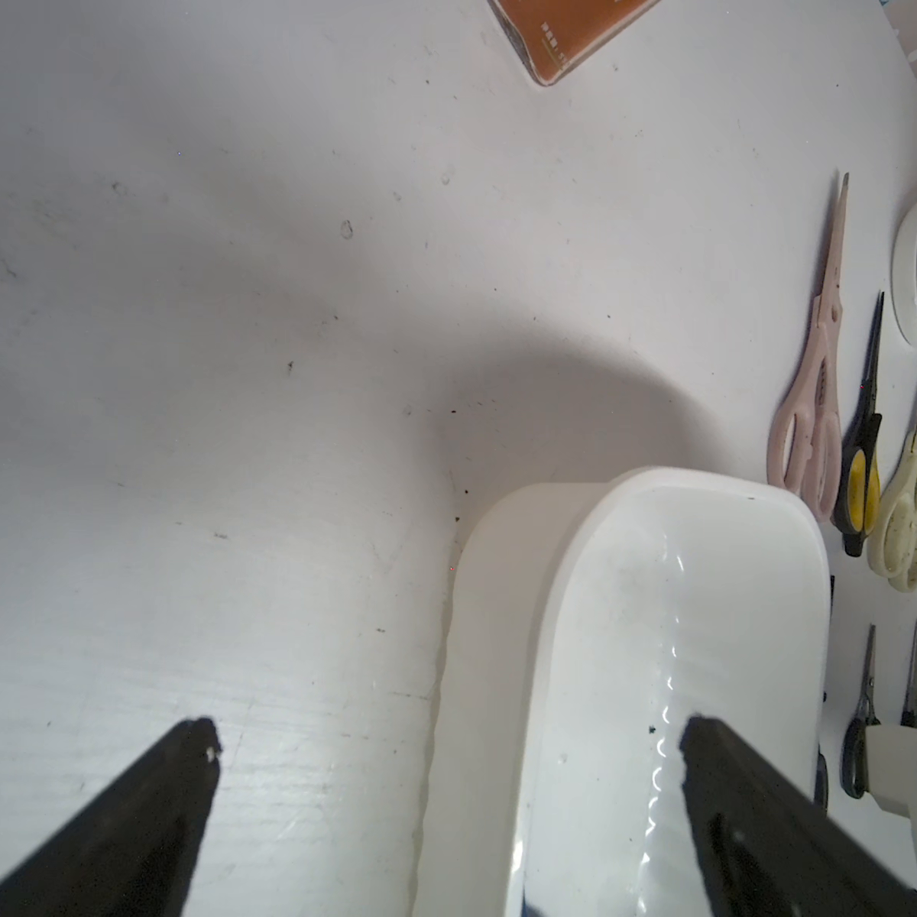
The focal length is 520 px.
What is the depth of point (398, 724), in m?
0.188
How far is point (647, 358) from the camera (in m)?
0.251
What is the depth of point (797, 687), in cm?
21.7
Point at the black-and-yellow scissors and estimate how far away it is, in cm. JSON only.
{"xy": [860, 491], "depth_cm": 35.2}
